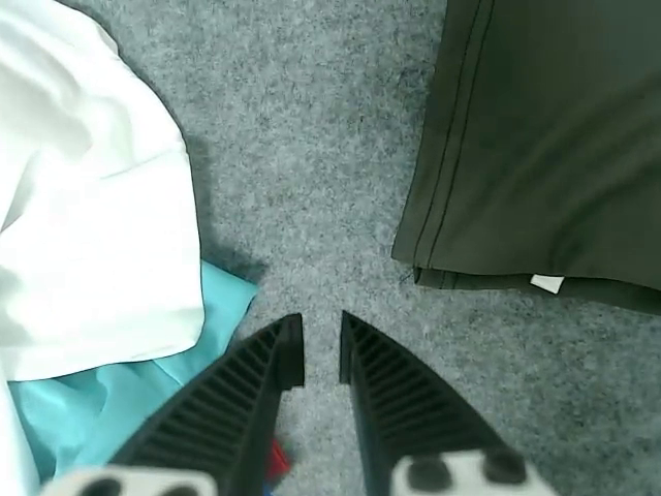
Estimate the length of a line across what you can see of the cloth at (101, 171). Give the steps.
Real size ≈ 15.6 cm
Endpoints: (101, 29), (101, 364)
Apparent size = 364 - 29 = 335 px
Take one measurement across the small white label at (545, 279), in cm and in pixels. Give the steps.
Real size ≈ 1.3 cm
Endpoints: (534, 275), (560, 286)
Apparent size = sqrt((560 - 534)^2 + (286 - 275)^2) = 28 px
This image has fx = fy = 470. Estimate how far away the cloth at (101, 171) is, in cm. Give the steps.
Distance from the camera = focal length * real size / apparent size = 470 * 15.6 / 335 = 21.9 cm
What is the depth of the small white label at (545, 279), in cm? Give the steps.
Distance from the camera = focal length * real size / apparent size = 470 * 1.3 / 28 = 21.8 cm
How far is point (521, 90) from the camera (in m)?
0.215
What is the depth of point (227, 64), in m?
0.226
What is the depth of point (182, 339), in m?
0.210
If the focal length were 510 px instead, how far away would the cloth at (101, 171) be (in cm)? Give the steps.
Distance from the camera = focal length * real size / apparent size = 510 * 15.6 / 335 = 23.7 cm
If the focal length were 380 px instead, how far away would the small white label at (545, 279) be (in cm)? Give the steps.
Distance from the camera = focal length * real size / apparent size = 380 * 1.3 / 28 = 17.6 cm
